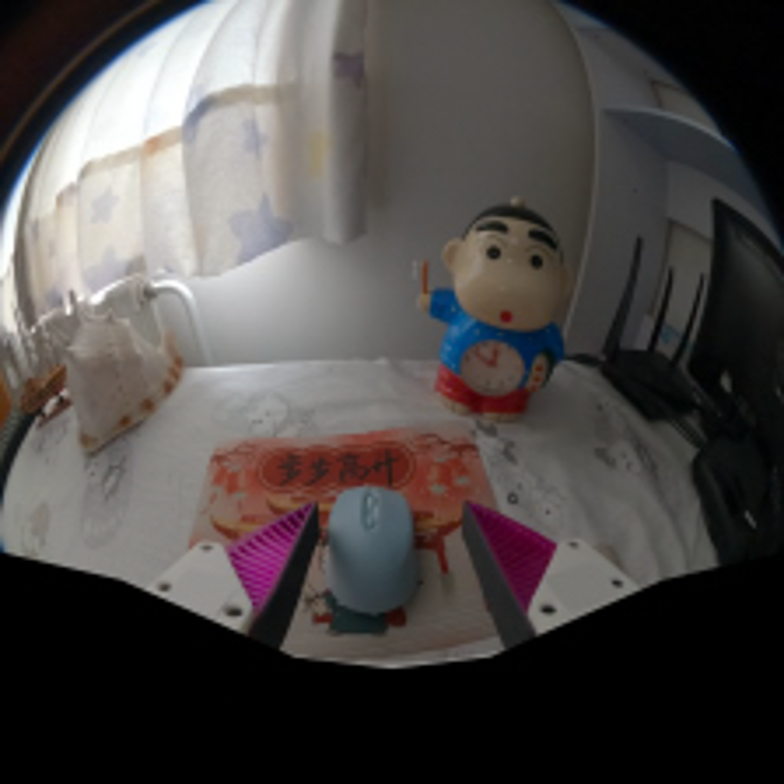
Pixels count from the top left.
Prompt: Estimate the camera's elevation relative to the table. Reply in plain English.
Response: It's 22.3cm up.

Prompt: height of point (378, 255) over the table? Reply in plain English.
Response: It's 8.4cm up.

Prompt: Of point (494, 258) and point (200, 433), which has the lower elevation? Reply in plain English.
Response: It's point (200, 433).

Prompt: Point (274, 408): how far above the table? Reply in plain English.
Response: It's 0.0cm up.

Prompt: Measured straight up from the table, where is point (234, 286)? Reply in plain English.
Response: Its height is 3.9cm.

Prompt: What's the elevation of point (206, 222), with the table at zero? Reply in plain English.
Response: Its height is 19.3cm.

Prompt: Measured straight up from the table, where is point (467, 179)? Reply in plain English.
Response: Its height is 24.2cm.

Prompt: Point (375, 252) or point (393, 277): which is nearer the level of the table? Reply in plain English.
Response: It's point (393, 277).

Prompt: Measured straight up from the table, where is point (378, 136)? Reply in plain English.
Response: It's 31.2cm up.

